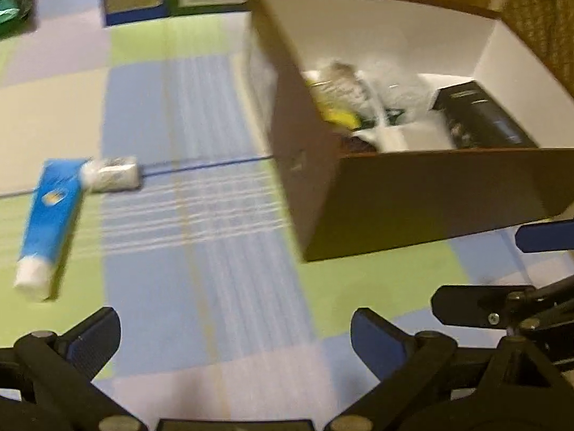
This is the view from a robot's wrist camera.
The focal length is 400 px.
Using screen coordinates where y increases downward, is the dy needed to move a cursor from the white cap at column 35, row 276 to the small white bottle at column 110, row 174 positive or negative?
negative
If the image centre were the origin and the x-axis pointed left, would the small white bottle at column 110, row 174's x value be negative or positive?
positive
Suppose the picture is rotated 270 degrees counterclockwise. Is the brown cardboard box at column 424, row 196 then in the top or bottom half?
bottom
